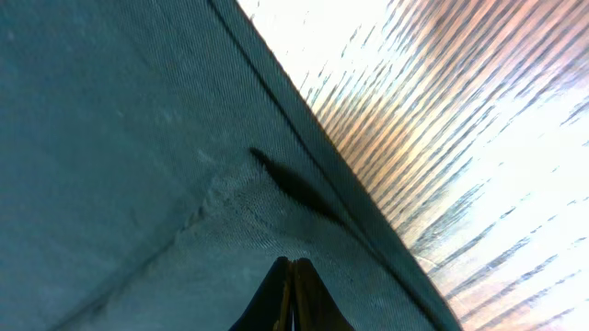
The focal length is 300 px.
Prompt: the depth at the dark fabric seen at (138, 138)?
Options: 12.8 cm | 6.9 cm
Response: 12.8 cm

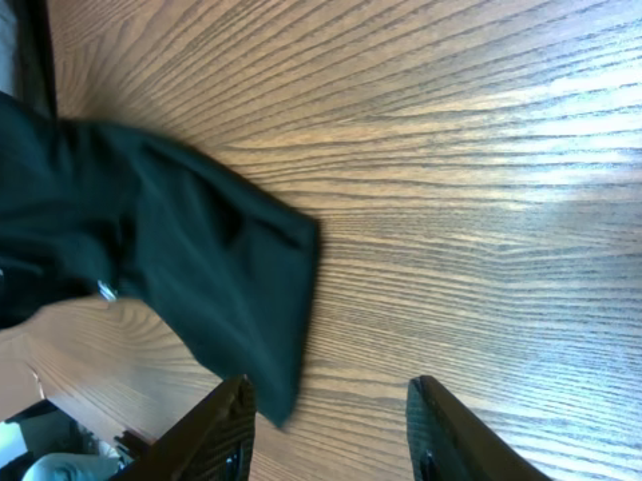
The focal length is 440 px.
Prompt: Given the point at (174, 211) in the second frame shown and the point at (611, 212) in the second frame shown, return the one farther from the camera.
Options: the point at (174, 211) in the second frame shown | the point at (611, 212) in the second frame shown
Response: the point at (174, 211) in the second frame shown

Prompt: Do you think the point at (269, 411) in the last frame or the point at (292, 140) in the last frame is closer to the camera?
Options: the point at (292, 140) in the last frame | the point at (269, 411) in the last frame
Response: the point at (292, 140) in the last frame

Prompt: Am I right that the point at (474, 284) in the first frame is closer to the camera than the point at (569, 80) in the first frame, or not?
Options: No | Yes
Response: No

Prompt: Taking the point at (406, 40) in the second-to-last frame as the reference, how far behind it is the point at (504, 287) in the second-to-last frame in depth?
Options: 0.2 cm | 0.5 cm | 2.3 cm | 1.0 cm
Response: 2.3 cm

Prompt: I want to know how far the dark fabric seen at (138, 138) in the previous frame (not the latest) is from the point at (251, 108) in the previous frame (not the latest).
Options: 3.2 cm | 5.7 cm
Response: 5.7 cm

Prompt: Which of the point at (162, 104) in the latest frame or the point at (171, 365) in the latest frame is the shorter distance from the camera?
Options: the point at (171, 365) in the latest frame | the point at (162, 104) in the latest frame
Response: the point at (162, 104) in the latest frame

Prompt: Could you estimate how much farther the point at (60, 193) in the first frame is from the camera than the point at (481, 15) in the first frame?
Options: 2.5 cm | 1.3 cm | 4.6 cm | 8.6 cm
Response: 8.6 cm

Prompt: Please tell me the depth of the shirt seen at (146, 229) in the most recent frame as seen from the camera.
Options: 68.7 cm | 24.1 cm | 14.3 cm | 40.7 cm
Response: 40.7 cm

